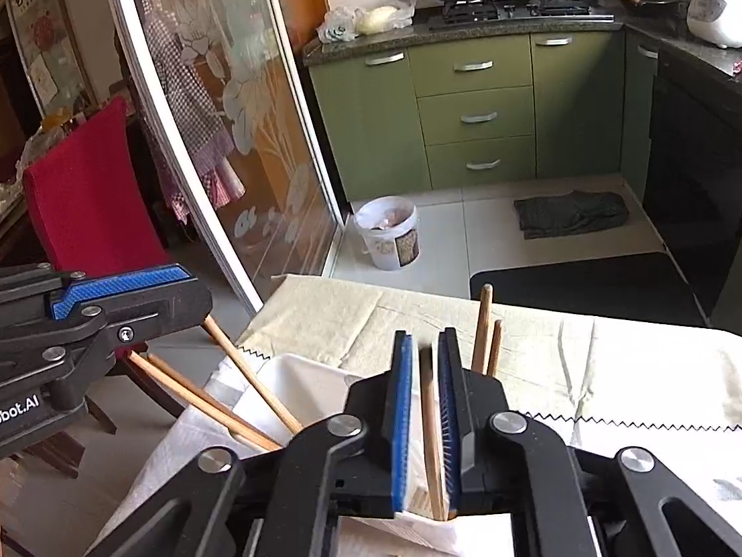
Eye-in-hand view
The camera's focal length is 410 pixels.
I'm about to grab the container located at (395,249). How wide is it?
215 millimeters.
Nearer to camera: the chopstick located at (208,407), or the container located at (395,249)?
The chopstick.
